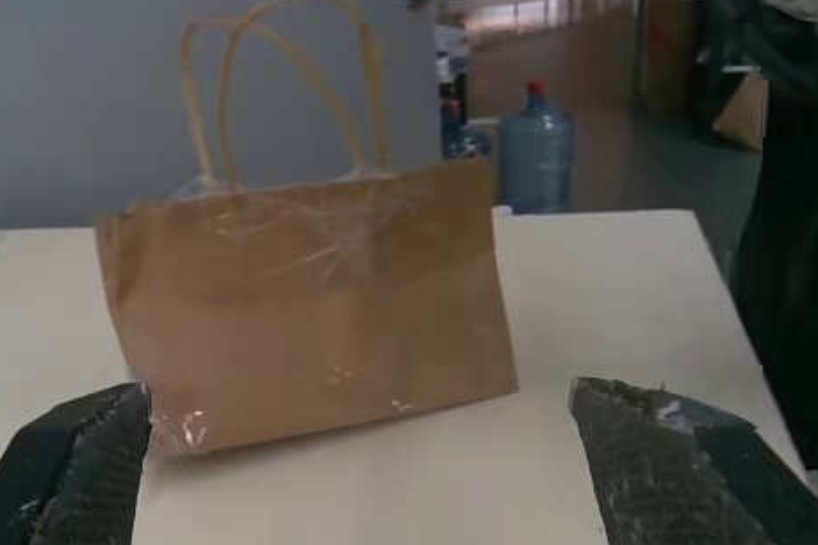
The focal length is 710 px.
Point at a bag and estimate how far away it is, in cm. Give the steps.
Position in the image: (300, 309)
Edge pixels: (99, 250), (492, 178)
Span in the image = √((492 - 99)² + (250 - 178)²) = 400 px
Physical span ≈ 18.8 cm
Distance = focal length × physical span / span in the image = 710 × 18.8 / 400 = 33.4 cm
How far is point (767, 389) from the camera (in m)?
0.35
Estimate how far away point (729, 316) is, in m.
0.41
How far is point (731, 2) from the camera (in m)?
0.22
